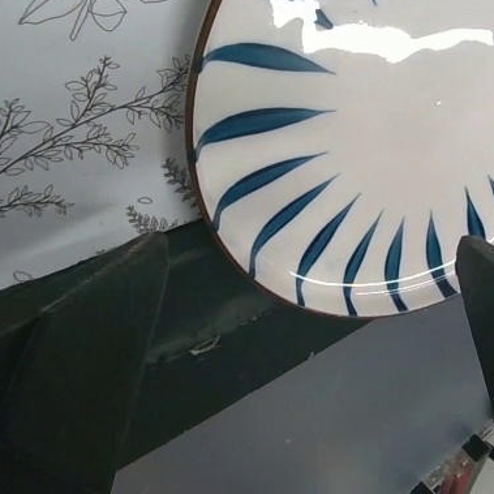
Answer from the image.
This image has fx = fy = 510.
the plate near x=420, y=31 distance (gripper tips) (mm) = 96
